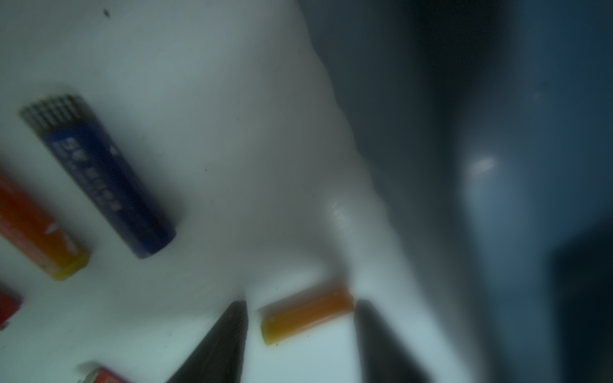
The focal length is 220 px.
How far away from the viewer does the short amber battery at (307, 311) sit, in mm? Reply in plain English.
100 mm, roughly.

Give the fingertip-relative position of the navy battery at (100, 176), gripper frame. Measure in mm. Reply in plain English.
57 mm left, 64 mm up and 7 mm back.

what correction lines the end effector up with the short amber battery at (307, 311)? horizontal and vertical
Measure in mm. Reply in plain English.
Approximately 1 mm right and 5 mm down.

